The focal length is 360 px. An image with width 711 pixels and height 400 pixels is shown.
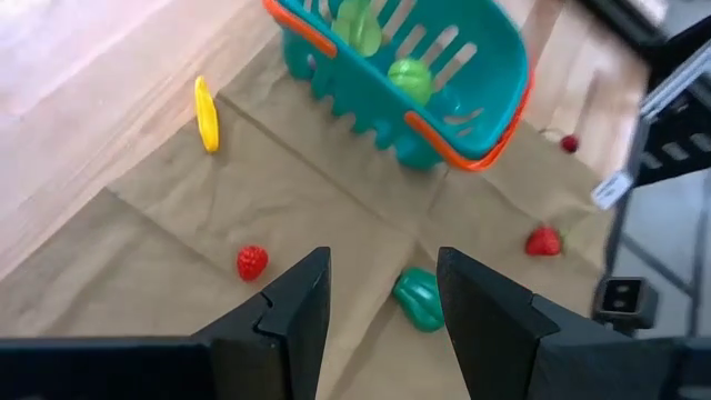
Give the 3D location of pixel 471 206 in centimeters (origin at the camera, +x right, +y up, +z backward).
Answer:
(12.0, -0.3, -38.1)

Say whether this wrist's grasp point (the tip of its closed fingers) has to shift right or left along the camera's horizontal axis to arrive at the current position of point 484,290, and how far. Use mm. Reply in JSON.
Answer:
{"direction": "right", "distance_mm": 17}

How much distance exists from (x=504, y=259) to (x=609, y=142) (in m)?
0.274

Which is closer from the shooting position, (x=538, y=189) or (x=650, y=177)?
(x=538, y=189)

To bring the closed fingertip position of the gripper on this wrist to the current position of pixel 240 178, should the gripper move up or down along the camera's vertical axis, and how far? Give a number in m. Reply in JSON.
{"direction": "up", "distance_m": 0.040}

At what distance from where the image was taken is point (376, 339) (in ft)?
1.003

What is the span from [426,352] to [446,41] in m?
0.312

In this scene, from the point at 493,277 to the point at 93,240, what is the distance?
27.7 centimetres

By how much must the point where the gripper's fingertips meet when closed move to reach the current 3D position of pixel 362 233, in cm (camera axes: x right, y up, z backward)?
(-0.6, -0.9, -21.9)

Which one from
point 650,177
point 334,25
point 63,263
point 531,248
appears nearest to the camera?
point 63,263

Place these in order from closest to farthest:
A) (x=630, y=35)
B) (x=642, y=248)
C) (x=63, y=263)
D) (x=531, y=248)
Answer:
(x=63, y=263)
(x=531, y=248)
(x=630, y=35)
(x=642, y=248)

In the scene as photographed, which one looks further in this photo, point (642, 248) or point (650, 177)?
point (642, 248)

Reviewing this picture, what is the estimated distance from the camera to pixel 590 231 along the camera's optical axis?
1.419ft

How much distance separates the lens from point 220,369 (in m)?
0.037

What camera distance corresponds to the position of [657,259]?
1824 millimetres

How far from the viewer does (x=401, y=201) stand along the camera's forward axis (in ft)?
1.154

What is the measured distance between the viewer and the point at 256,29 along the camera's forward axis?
345 millimetres

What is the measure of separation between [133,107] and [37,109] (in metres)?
0.062

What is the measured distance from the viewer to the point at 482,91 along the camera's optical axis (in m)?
0.370

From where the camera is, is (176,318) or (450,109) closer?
(176,318)

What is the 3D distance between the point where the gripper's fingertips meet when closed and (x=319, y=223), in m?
0.212

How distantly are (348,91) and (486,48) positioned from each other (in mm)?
160

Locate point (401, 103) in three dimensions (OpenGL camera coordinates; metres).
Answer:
(0.032, 0.073, -0.263)

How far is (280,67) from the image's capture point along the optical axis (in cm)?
34.4

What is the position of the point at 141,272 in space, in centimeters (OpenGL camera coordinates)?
(-15.6, -5.0, -25.9)

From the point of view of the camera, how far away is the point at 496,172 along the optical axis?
0.406m

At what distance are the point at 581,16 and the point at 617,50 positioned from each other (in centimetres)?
8.2
